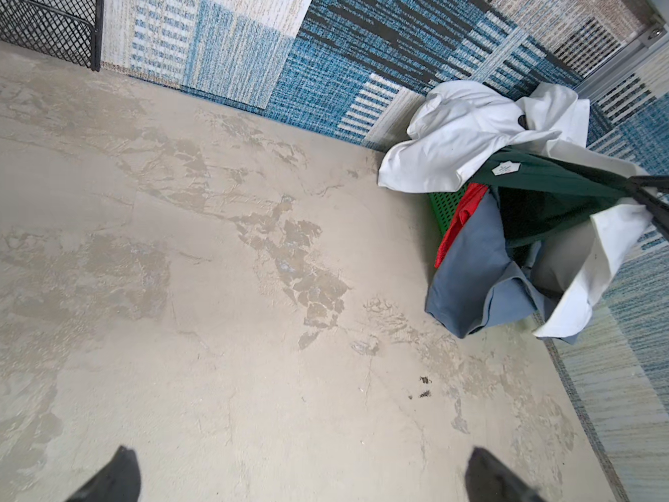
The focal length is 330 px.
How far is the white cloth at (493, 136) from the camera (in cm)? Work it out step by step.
Actual size ≈ 28.6 cm
Opposite edges: (410, 136), (586, 136)
Size in the image = 586 - 410 = 176 px
Distance from the camera = focal length · actual size / size in the image = 330 · 28.6 / 176 = 53.6 cm
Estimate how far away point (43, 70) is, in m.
0.371
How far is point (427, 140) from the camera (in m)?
0.545
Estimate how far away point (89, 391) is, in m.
0.268
